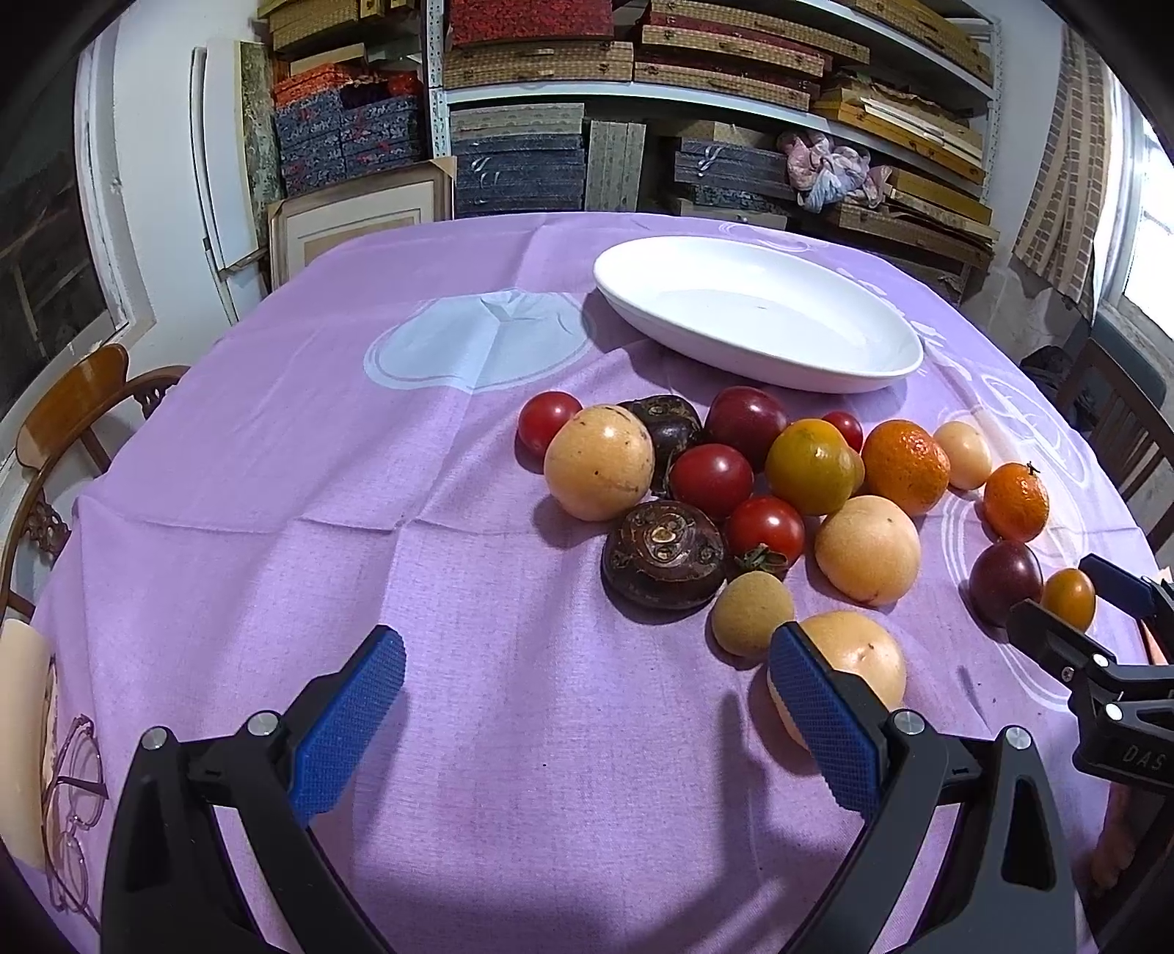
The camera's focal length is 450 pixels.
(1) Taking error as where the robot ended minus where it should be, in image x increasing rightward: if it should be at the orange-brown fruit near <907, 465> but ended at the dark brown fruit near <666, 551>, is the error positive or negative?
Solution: negative
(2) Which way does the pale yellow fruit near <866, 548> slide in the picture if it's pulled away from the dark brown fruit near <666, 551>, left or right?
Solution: right
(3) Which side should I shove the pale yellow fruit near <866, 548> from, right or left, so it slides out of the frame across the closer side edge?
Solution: left
